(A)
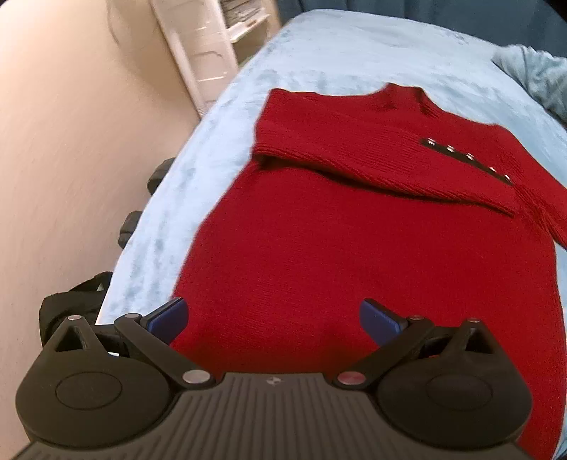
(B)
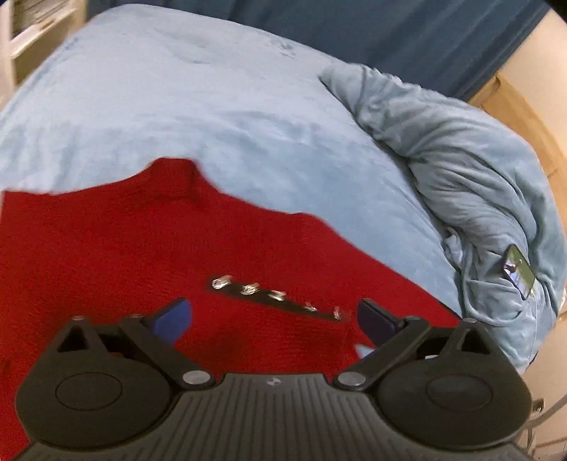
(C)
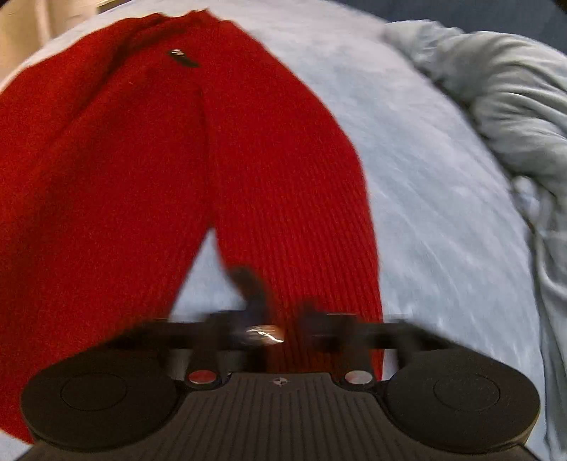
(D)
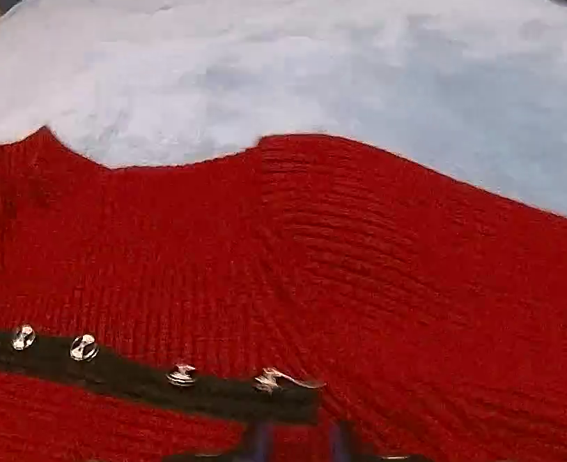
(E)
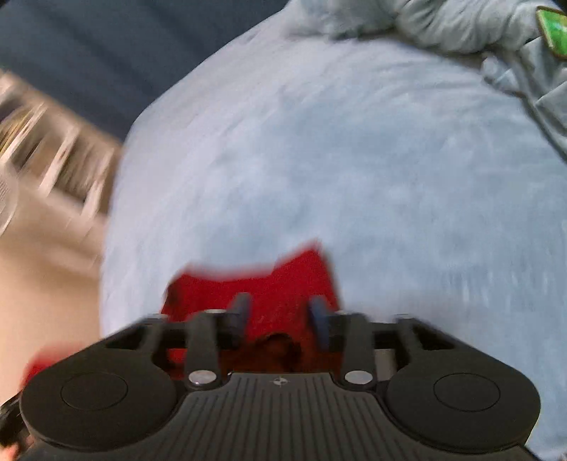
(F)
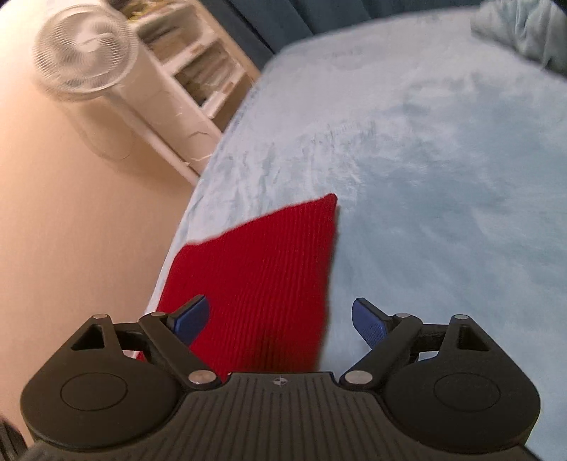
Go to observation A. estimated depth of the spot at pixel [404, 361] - 69mm
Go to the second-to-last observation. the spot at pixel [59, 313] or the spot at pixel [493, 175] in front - the spot at pixel [493, 175]
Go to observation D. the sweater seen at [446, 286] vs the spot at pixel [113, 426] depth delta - 24mm
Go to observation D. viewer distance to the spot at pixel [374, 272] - 191mm
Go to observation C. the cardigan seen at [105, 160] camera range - 168mm
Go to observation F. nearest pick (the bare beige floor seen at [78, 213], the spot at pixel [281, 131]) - the spot at pixel [281, 131]
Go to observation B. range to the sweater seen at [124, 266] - 240mm
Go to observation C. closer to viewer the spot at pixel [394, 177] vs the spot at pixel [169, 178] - the spot at pixel [169, 178]
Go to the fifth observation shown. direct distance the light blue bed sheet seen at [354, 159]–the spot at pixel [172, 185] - 454mm
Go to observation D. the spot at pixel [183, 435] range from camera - 155mm
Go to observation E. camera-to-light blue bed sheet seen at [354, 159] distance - 381mm
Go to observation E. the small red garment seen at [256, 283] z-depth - 340mm
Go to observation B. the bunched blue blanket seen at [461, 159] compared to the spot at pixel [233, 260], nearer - the spot at pixel [233, 260]
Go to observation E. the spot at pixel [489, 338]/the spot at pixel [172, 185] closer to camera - the spot at pixel [489, 338]
